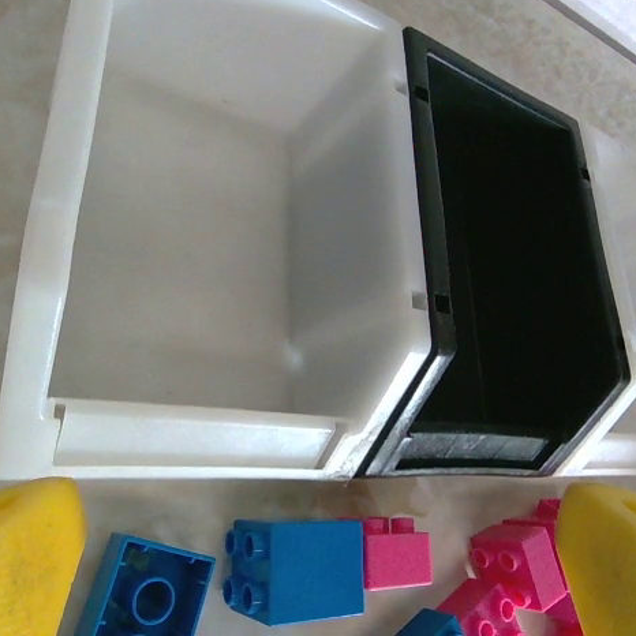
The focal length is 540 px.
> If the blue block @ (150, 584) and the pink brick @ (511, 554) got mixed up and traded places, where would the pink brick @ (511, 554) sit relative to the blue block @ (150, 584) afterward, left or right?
left
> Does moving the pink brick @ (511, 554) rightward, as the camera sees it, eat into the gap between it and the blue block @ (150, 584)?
no
